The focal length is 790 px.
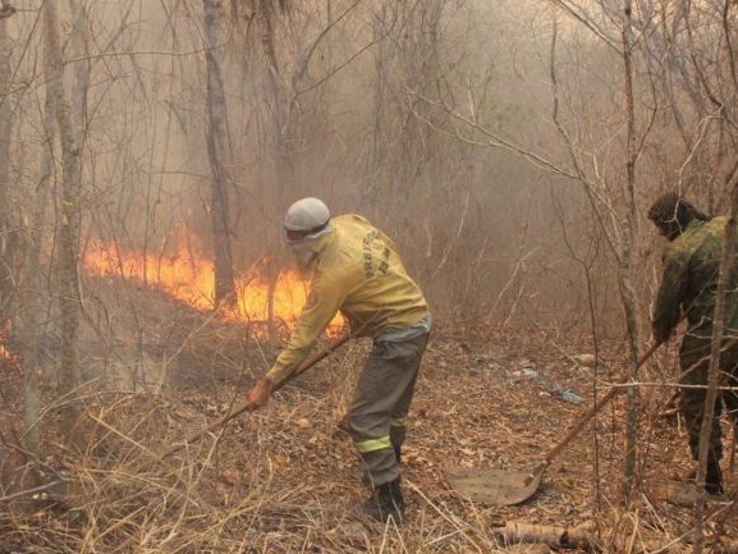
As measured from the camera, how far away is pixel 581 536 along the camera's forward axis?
167 inches

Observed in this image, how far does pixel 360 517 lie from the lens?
458 cm

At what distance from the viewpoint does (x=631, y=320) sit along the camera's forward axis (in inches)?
157

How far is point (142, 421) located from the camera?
14.8 ft

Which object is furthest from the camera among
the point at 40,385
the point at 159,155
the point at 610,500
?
the point at 159,155

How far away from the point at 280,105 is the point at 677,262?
5.47 meters

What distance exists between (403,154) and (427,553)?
6808mm

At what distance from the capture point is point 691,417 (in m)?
4.88

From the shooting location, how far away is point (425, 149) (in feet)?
33.2

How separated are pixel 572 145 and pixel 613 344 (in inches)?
192

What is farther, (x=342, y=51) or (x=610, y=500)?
(x=342, y=51)

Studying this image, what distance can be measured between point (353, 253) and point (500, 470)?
206 cm

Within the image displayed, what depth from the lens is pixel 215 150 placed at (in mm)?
8495

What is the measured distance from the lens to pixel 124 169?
6626 millimetres

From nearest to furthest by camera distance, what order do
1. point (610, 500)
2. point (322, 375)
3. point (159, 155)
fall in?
1. point (610, 500)
2. point (322, 375)
3. point (159, 155)

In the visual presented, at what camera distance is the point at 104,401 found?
4782 mm

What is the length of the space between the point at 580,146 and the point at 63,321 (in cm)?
307

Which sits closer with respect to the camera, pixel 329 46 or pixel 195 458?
pixel 195 458

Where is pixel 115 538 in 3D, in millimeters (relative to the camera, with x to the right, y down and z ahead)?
(-1268, 1306, 3981)

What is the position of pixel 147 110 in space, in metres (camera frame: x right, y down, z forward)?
(-2.39, -1.80, 8.60)

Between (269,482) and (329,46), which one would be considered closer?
(269,482)

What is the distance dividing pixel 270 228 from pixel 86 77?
3.93 meters

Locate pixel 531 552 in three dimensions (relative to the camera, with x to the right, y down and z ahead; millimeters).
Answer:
(853, 1444, 4157)
